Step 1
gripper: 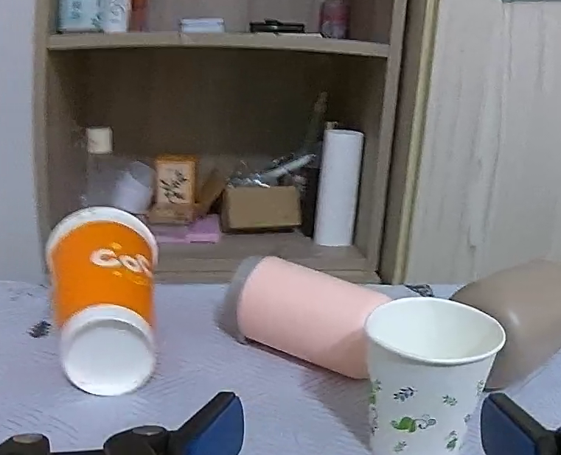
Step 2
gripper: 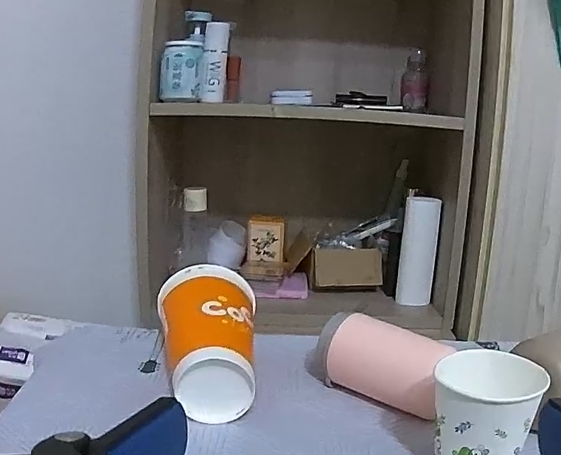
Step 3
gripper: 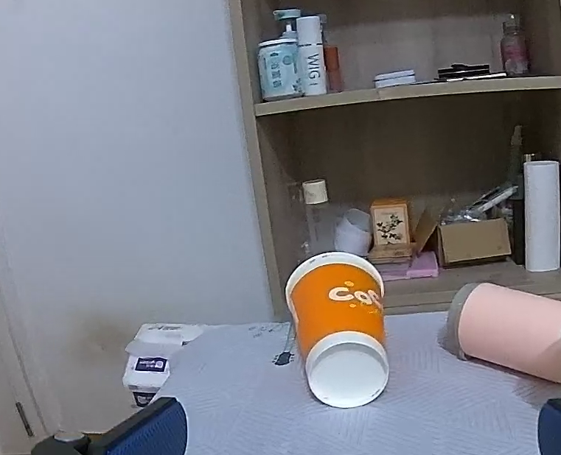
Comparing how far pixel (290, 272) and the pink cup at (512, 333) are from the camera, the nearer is the pink cup at (512, 333).
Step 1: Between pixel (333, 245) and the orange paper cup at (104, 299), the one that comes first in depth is the orange paper cup at (104, 299).
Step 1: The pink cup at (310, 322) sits 35 cm from the camera.
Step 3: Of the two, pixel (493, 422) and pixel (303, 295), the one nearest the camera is pixel (493, 422).
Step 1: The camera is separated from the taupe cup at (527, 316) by 32 cm.
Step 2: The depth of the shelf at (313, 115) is 75 cm.
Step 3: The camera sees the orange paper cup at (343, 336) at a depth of 37 cm.
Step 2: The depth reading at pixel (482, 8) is 71 cm.
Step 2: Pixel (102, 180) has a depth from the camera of 111 cm.
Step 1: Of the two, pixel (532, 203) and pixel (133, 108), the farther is pixel (133, 108).
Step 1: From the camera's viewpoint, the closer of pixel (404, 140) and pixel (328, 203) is pixel (404, 140).
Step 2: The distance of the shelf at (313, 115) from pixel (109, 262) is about 61 cm.
